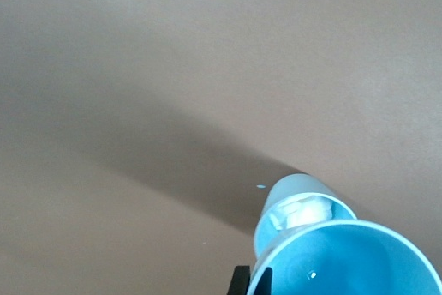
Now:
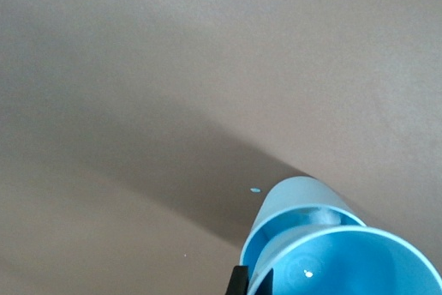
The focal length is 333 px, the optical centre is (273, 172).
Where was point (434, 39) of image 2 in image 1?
[399, 62]
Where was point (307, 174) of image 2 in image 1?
[302, 172]
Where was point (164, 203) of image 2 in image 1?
[187, 200]
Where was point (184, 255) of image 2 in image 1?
[204, 242]
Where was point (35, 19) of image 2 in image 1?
[82, 57]
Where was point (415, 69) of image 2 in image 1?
[385, 86]
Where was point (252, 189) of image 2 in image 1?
[257, 186]
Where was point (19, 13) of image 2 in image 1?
[69, 53]
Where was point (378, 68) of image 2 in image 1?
[355, 85]
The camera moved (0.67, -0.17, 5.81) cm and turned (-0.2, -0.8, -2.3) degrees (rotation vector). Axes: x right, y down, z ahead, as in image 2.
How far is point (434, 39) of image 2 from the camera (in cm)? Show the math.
Same point in image 1: (399, 62)
Lens distortion: small
Without the rotation = (399, 62) rotated by (0.2, 0.8, 2.3) degrees = (409, 65)
Disparity in y = 65 - 39 = 26 px
Pixels from centre = 65 - 172 = -107 px
Depth = (focal length * move down - pixels from centre * move ahead) / disparity = (333 * (-0.17) - (-107) * 5.81) / 26 = (-56.61 - (-621.67)) / 26 = 565.06 / 26 = 21.7 cm
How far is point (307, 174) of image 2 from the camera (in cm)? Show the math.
Same point in image 1: (302, 172)
Lens distortion: small
Without the rotation = (302, 172) rotated by (0.2, 0.8, 2.3) degrees = (307, 172)
Disparity in y = 172 - 174 = -2 px, too small to triangulate
Estimated depth: about 24.7 cm
